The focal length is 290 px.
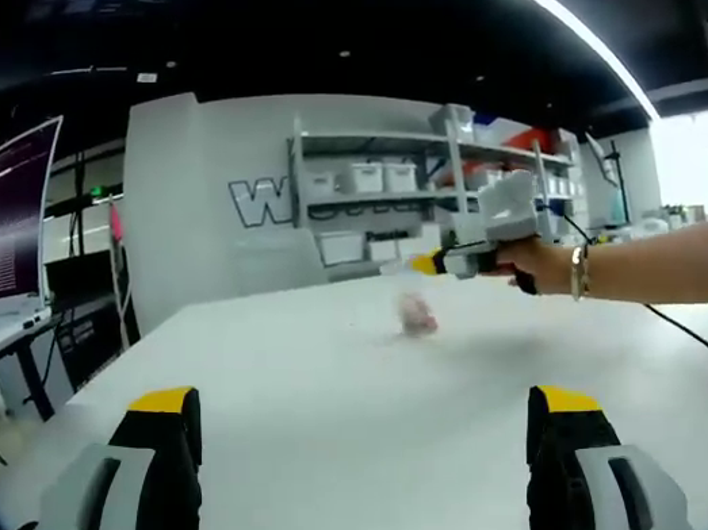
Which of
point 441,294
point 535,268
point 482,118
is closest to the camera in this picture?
point 535,268

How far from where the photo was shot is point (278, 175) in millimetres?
2449

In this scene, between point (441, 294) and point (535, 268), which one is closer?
point (535, 268)

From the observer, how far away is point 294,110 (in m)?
2.464

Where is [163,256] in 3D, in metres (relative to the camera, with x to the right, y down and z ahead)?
(-1.731, -0.083, 2.178)

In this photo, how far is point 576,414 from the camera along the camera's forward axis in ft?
0.211

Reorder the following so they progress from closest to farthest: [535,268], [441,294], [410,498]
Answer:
[410,498] → [535,268] → [441,294]

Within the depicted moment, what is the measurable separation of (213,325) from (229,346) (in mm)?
223

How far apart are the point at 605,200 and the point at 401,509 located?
16.049ft

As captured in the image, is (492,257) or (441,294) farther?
(441,294)

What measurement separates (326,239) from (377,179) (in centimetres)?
61.8

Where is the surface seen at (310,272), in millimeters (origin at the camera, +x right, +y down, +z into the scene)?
(-255, 43, 1676)

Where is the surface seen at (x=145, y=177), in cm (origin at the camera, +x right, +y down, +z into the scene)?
(-200.2, -83.3, 211.3)

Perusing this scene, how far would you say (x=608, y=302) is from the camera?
1.295 ft

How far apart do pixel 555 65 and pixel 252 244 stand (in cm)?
390.3

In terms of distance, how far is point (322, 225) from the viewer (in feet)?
7.777

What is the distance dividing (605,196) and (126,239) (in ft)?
19.985

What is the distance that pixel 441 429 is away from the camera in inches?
8.13

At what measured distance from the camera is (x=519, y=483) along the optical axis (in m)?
0.122

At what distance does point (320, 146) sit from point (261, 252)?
3.683 feet

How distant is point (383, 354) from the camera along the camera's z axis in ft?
1.287

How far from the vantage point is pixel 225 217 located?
7.639 ft
